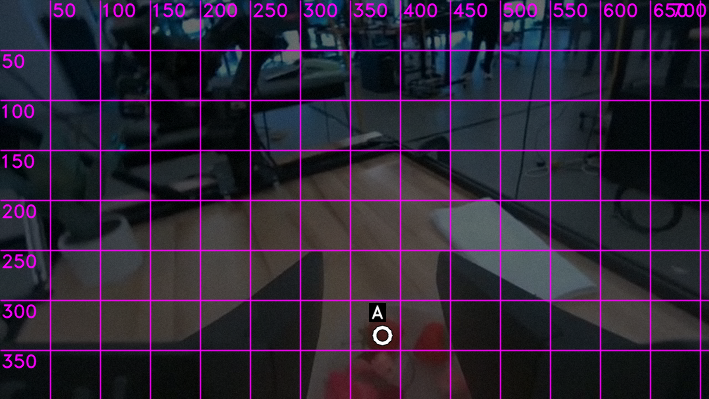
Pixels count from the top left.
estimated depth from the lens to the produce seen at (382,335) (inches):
14
